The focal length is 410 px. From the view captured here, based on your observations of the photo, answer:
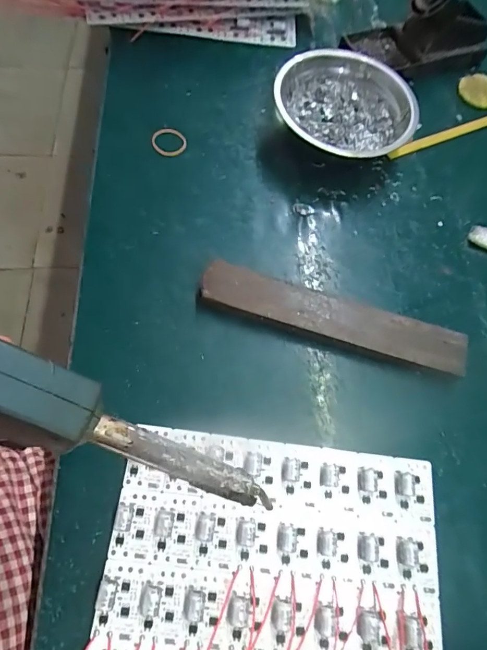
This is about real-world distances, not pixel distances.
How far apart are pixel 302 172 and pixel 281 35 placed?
173 millimetres

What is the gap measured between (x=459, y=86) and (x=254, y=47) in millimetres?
215

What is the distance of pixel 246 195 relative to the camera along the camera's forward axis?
1.164 ft

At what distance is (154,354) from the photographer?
11.74 inches

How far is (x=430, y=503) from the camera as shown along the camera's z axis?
27.2 centimetres

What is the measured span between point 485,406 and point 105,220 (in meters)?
0.329

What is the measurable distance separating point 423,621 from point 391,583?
26 mm

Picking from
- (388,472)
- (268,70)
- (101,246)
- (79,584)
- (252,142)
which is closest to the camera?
(79,584)

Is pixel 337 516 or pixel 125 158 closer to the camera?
pixel 337 516

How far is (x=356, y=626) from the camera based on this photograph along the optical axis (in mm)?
242

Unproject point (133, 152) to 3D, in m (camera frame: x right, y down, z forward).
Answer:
(-0.097, -0.152, 0.361)

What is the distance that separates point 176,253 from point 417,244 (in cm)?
20.5

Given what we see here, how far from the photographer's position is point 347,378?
302 mm

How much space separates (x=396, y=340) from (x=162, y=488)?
19.0 cm

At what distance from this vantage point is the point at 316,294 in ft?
1.004

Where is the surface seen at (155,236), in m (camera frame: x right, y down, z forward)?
(-0.072, -0.072, 0.334)

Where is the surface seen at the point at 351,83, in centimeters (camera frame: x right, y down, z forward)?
(10.1, -22.7, 38.4)

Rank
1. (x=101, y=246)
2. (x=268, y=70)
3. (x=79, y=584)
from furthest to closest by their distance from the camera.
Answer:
(x=268, y=70)
(x=101, y=246)
(x=79, y=584)

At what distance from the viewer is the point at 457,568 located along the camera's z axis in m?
0.262

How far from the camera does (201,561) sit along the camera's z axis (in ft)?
0.814

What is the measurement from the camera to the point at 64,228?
121.0 cm

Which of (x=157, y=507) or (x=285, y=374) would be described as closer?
(x=157, y=507)

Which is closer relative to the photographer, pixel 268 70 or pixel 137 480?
pixel 137 480
